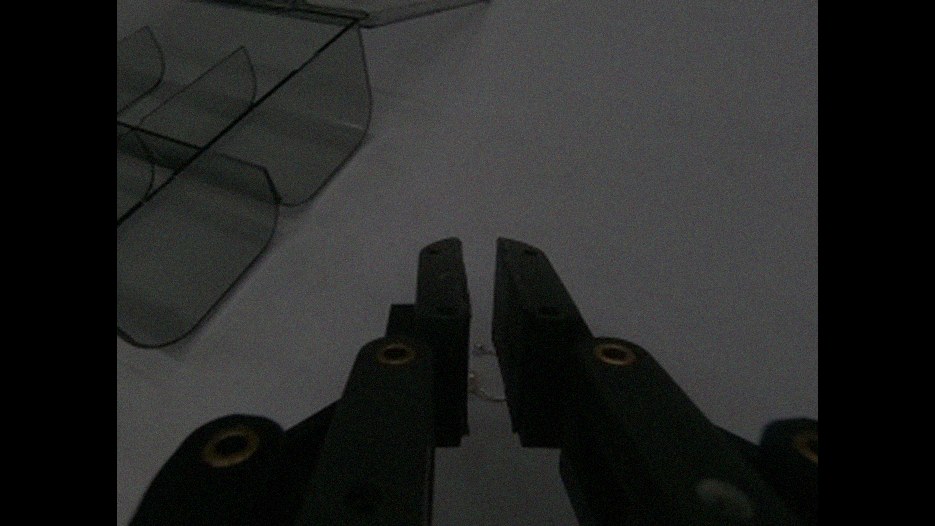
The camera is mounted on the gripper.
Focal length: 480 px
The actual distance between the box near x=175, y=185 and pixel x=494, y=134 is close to 12 cm.
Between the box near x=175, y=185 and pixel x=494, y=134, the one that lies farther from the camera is pixel x=494, y=134.
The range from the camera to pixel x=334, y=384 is 13 cm.
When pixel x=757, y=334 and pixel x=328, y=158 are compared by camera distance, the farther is pixel x=328, y=158.
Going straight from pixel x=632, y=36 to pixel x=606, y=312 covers 16 cm.
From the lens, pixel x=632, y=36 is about 23 cm away.
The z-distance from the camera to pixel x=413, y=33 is 24 cm.
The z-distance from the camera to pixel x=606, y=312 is 14 cm.
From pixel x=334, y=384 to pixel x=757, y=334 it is 12 cm.
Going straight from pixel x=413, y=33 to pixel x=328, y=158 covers 11 cm.
